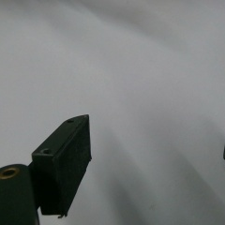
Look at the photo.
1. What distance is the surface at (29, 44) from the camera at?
The distance between the lens and the surface at (29, 44) is 21.0 cm.
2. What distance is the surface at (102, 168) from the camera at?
The distance between the lens and the surface at (102, 168) is 12.8 cm.
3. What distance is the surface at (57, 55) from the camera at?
The distance between the lens and the surface at (57, 55) is 19.4 cm.
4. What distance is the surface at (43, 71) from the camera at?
The distance between the lens and the surface at (43, 71) is 18.6 cm.
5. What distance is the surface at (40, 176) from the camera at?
The distance between the lens and the surface at (40, 176) is 6.8 cm.
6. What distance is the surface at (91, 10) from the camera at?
The distance between the lens and the surface at (91, 10) is 22.8 cm.
